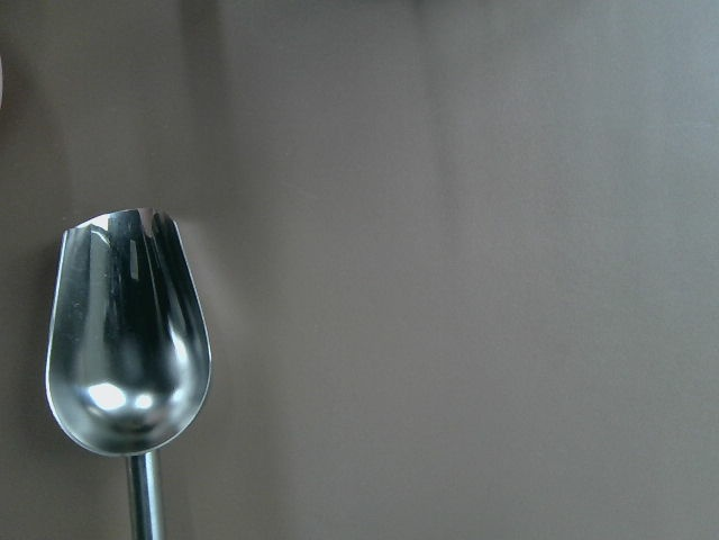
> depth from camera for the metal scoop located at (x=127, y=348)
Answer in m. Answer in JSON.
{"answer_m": 0.315}
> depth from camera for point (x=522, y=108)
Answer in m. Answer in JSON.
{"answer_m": 0.332}
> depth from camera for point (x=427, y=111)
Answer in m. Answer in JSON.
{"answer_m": 0.332}
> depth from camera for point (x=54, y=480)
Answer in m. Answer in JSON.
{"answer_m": 0.343}
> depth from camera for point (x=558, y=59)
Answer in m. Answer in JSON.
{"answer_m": 0.330}
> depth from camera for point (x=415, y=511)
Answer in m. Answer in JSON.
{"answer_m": 0.346}
